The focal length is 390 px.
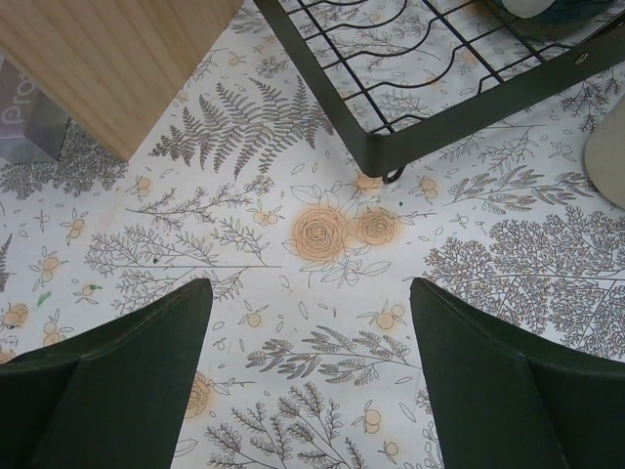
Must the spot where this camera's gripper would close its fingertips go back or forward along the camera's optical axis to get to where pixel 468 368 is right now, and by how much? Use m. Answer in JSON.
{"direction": "back", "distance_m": 0.056}

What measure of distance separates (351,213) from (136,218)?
0.170 metres

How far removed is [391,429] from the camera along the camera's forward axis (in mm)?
233

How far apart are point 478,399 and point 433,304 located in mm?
37

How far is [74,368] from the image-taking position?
6.6 centimetres

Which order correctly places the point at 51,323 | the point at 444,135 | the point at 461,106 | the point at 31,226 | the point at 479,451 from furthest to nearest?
the point at 31,226, the point at 51,323, the point at 444,135, the point at 461,106, the point at 479,451

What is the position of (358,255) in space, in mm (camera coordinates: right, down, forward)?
(33, 12, 273)

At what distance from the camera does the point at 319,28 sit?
32.0 centimetres

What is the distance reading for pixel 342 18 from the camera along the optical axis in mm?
341

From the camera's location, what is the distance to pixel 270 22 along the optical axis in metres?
0.316

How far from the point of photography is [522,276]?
25.5cm

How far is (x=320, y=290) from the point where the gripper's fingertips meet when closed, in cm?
12.0

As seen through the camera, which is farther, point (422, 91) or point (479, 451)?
point (422, 91)

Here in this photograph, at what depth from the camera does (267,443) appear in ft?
0.780

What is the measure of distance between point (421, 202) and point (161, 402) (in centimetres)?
22.7

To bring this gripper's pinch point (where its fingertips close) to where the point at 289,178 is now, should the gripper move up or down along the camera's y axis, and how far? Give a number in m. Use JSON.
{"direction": "up", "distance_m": 0.066}

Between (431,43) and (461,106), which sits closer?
(461,106)

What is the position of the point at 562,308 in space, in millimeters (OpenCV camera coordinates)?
(161, 45, 246)

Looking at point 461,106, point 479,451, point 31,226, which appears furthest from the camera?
point 31,226

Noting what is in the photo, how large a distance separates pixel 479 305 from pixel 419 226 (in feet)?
0.219

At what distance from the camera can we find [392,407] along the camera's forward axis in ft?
0.777

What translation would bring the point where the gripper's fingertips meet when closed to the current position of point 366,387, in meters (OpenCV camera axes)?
(0.036, 0.075, 0.094)

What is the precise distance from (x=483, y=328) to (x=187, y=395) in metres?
0.092

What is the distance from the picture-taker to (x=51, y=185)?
0.325m

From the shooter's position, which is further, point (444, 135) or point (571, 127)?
point (571, 127)

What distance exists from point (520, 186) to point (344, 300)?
0.504 ft

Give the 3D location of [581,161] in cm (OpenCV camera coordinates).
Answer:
(19.7, -5.7, 27.8)
